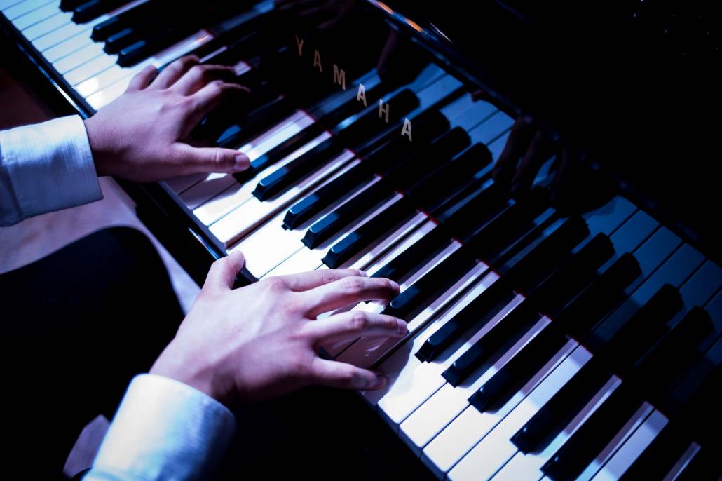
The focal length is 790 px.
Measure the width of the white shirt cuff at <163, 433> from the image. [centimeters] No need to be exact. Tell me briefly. Around 9 cm, I'd say.
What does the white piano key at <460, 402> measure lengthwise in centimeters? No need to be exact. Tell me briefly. 14 cm.
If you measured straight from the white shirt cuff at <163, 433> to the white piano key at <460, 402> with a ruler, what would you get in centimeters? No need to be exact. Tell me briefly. Estimated: 20 cm.
